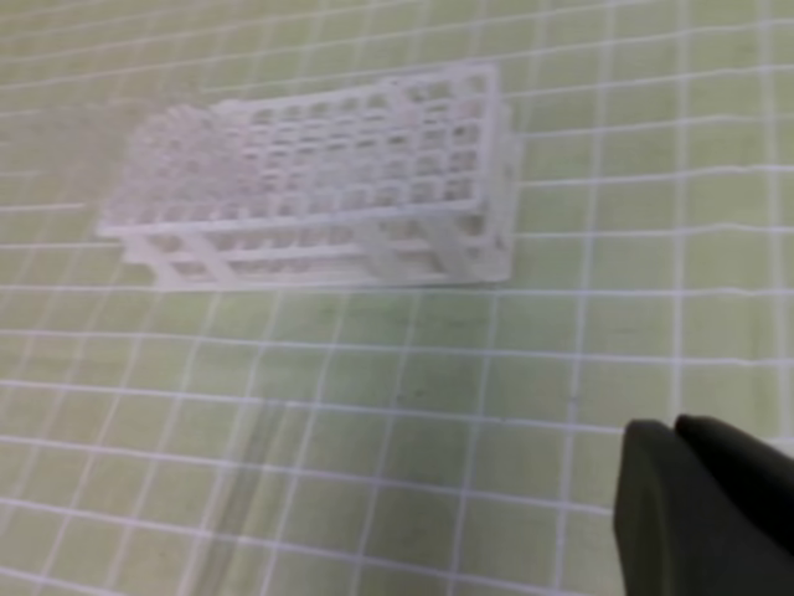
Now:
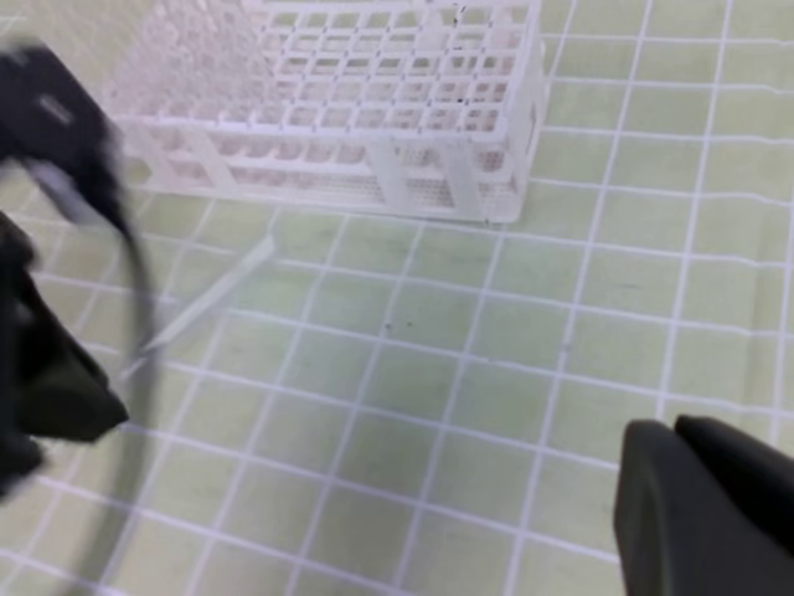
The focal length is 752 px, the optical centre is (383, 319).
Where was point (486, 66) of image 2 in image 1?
[456, 136]
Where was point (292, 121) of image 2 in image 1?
[280, 211]
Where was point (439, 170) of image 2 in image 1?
[426, 240]
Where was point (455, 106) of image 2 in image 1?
[431, 178]
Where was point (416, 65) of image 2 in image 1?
[390, 143]
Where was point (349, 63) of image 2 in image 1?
[328, 151]
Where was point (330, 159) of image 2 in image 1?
[322, 242]
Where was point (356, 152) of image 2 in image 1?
[345, 232]
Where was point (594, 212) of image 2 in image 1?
[583, 261]
